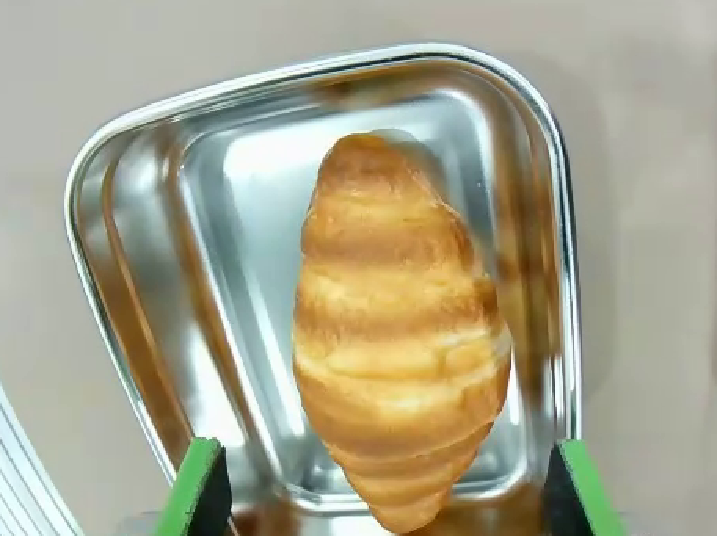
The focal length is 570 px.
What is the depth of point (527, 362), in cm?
19.4
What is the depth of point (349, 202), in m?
0.153
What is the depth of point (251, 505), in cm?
20.8
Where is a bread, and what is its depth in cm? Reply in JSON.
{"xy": [400, 328], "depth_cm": 15.4}
